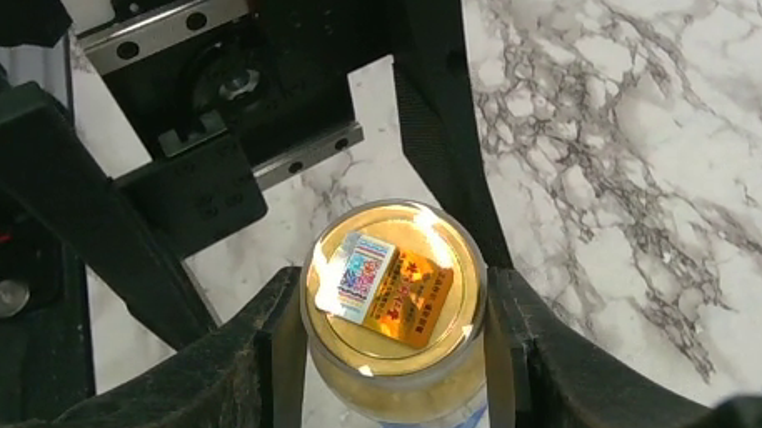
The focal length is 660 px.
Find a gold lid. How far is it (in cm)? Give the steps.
Location: (417, 228)
Endpoints: (393, 202), (393, 375)
Span in the image = 375 − 202 = 173 px
Real span ≈ 3.7 cm
Distance = focal length × real span ÷ span in the image = 660 × 3.7 ÷ 173 = 14.1 cm
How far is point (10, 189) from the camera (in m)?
0.160
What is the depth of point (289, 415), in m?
0.123
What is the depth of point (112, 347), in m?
0.443
